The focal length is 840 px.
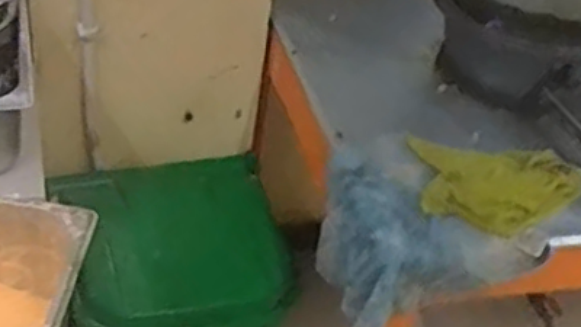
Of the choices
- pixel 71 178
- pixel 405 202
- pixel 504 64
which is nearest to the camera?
pixel 405 202

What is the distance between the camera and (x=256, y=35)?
153.7 cm

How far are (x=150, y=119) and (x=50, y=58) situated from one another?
24.1 cm

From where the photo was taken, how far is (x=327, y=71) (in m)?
1.571

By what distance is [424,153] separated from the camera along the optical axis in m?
1.205

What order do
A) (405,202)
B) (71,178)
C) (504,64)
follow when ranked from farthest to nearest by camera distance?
1. (71,178)
2. (504,64)
3. (405,202)

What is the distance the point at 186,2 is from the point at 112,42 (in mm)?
149

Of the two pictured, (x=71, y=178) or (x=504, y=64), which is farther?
(x=71, y=178)

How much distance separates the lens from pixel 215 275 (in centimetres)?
141.4

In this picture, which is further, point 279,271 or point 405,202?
point 279,271

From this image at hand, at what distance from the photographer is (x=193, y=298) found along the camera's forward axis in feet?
4.585

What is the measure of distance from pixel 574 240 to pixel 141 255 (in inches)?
27.07

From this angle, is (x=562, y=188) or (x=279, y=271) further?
(x=279, y=271)

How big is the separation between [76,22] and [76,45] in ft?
0.168

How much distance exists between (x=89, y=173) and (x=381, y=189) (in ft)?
2.151

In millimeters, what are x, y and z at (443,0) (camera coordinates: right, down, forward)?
(253, -273, 1475)

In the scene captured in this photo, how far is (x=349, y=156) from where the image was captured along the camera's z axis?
1.252 metres

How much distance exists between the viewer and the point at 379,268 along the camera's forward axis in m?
1.097

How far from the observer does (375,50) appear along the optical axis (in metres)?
1.561

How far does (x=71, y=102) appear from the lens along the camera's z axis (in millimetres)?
1519

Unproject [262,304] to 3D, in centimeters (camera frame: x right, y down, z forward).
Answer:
(-4.9, 23.5, 140.3)

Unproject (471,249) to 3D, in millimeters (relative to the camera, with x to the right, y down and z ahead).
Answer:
(230, 112, 1126)

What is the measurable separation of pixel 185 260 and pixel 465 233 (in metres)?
0.517
